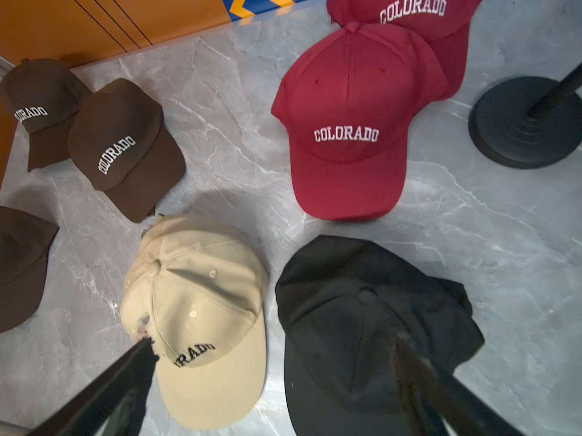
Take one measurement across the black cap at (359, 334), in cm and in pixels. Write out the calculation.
True span ≈ 17.6 cm
Edge pixels: (286, 336), (480, 333)
Span in pixels = √((480 − 286)² + (336 − 333)²) = 194 px
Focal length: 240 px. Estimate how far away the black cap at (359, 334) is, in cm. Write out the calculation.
Distance from the camera = focal length × true span ÷ span in pixels = 240 × 17.6 ÷ 194 = 21.8 cm
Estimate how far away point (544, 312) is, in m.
0.273
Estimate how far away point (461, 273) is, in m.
0.302
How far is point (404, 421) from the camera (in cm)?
27.2
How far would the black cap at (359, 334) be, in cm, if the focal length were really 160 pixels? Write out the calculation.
Distance from the camera = focal length × true span ÷ span in pixels = 160 × 17.6 ÷ 194 = 14.5 cm
